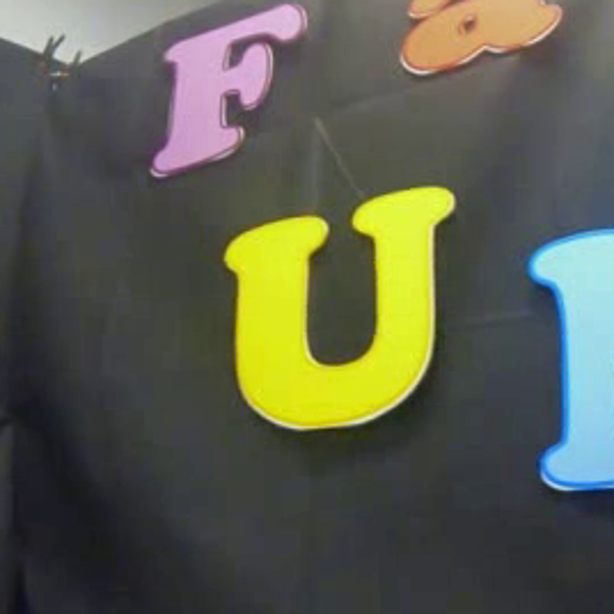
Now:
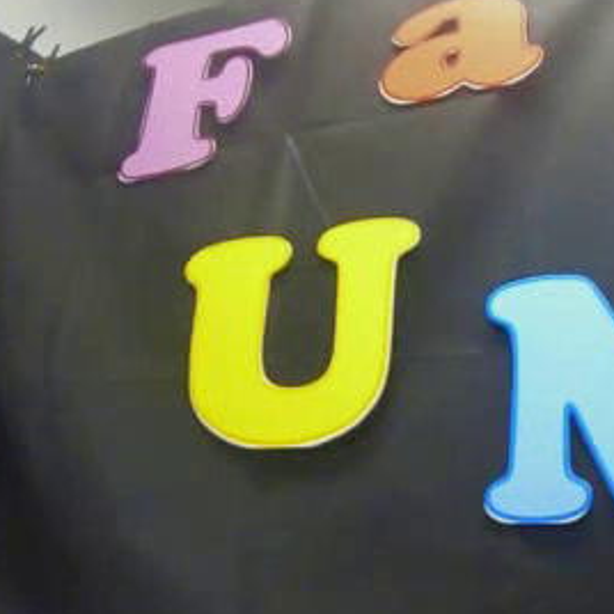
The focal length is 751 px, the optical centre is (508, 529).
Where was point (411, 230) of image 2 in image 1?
[445, 198]
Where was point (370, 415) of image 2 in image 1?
[418, 389]
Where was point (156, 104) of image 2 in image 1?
[181, 98]
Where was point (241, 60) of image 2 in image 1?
[260, 47]
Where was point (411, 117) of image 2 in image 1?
[435, 87]
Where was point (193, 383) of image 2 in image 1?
[241, 369]
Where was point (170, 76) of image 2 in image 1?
[192, 70]
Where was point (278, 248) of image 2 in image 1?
[314, 228]
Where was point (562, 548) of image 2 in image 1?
out of view
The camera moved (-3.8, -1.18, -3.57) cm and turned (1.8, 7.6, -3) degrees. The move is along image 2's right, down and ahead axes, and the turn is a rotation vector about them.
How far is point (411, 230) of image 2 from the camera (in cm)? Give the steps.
In image 1: (445, 198)
Lens distortion: too large to triangulate
Depth: about 80.4 cm
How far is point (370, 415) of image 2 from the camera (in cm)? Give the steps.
In image 1: (418, 389)
Lens distortion: too large to triangulate
Depth: about 80.6 cm
